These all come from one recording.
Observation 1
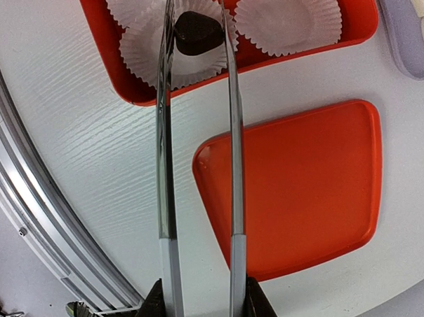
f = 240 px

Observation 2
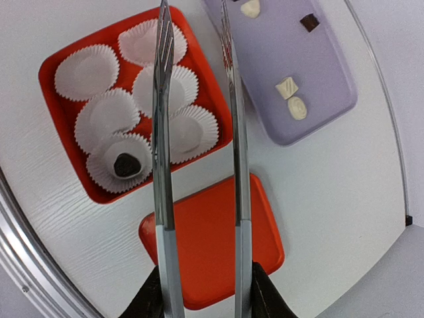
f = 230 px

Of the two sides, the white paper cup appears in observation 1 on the right.
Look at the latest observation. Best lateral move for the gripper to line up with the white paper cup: left.
